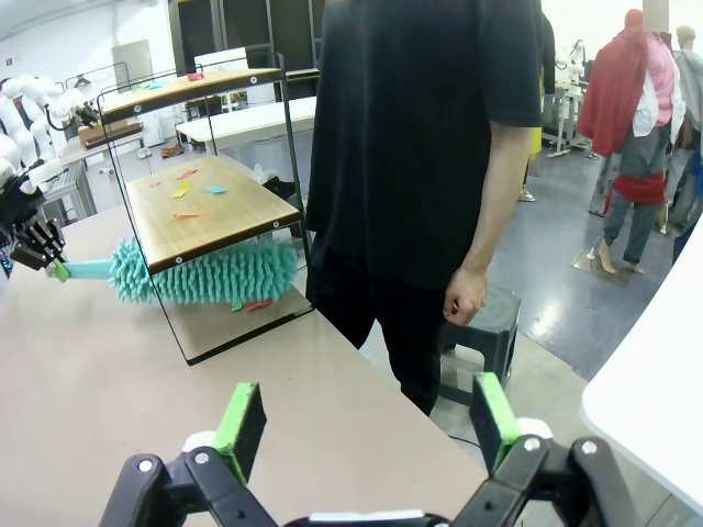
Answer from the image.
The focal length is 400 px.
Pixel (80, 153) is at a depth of 1.92 m.
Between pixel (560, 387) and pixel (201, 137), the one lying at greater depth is pixel (201, 137).
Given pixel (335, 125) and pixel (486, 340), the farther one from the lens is pixel (486, 340).
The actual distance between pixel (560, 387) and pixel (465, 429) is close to 0.48 m.
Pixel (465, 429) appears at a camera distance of 1.28 m.
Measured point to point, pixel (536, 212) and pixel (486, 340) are 1.97 m apart.
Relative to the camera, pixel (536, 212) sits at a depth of 2.76 m.
